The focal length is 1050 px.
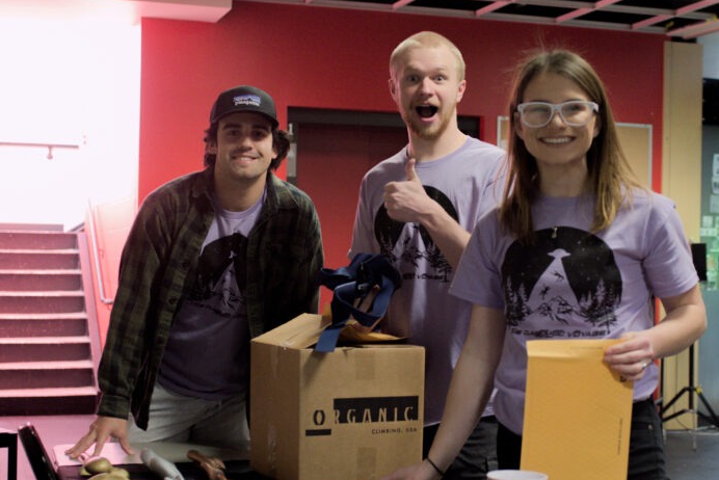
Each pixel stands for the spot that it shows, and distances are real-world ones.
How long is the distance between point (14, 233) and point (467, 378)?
9237 millimetres

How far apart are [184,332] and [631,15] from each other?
6.22 meters

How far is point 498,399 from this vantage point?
1.91m

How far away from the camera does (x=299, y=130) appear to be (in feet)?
25.3

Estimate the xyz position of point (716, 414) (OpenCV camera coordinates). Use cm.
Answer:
(281, 137, 812)

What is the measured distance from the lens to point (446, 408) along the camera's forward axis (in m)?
1.89

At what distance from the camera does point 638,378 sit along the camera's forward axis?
164 centimetres

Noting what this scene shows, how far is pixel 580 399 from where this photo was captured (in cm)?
158

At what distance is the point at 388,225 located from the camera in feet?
8.30

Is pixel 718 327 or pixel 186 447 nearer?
pixel 186 447

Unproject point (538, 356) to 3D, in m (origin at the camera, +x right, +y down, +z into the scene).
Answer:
(0.27, 0.17, 1.55)

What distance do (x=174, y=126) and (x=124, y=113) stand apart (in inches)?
41.9

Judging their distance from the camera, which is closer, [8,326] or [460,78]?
[460,78]

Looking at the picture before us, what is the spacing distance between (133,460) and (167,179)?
5.08m

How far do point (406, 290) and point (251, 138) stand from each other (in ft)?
1.67

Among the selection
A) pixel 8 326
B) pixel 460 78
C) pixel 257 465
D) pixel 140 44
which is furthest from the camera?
pixel 8 326

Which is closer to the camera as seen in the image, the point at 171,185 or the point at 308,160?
the point at 171,185

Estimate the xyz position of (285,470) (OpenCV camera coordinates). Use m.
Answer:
(-0.14, 0.43, 1.97)

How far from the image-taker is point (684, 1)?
7.51 meters

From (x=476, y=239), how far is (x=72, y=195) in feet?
34.7

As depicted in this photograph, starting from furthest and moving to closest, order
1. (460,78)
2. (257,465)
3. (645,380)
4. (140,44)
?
1. (140,44)
2. (460,78)
3. (257,465)
4. (645,380)

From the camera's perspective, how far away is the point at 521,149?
1882 mm

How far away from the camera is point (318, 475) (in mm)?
1925
